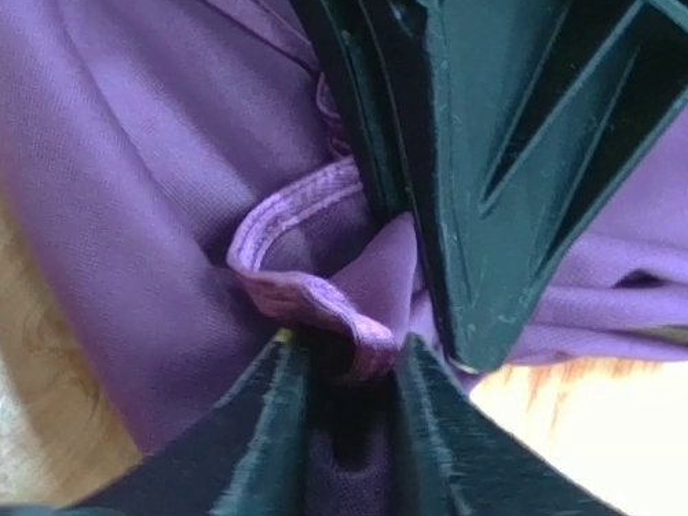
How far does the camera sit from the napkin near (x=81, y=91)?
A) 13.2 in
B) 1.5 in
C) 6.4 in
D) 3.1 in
C
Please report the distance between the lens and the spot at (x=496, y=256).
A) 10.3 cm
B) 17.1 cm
B
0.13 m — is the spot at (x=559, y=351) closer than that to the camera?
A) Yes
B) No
B
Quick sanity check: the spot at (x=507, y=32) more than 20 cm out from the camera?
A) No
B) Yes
A
